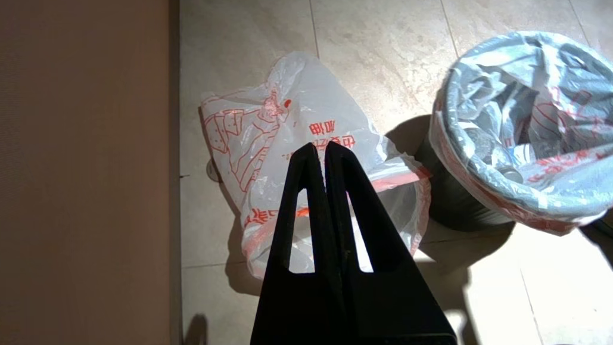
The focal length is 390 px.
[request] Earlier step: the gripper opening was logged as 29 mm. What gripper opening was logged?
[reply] The logged gripper opening was 29 mm.
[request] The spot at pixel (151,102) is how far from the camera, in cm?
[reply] ~55.5 centimeters.
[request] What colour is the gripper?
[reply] The gripper is black.
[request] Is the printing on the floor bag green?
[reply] No, it's red.
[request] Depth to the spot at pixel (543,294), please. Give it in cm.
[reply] ~68.3 centimeters.
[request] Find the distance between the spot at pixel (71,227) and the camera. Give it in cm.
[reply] ~26.8 centimeters.
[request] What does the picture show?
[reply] A black gripper points down at a plastic bag with red printing on a tiled floor, next to a lined trash bin.
